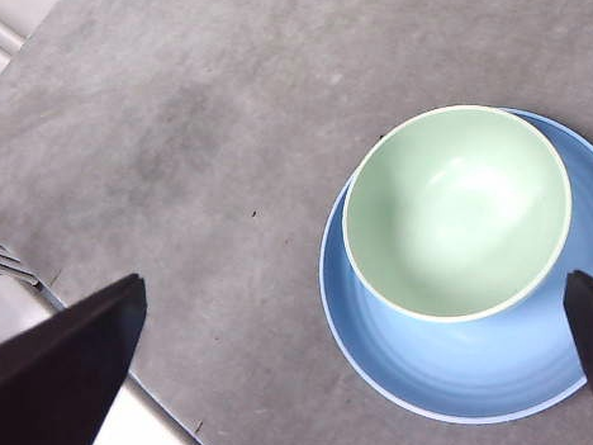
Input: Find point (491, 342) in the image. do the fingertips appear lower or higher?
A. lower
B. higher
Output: B
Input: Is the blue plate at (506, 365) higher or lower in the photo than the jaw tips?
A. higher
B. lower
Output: B
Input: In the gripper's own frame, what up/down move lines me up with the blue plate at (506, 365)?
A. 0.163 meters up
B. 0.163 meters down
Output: B
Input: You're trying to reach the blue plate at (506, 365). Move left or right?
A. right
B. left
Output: A
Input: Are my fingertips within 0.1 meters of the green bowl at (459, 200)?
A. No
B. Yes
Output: A
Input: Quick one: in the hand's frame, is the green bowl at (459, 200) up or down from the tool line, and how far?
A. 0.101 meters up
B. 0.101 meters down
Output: B
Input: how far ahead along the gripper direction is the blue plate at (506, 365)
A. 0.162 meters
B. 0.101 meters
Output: A
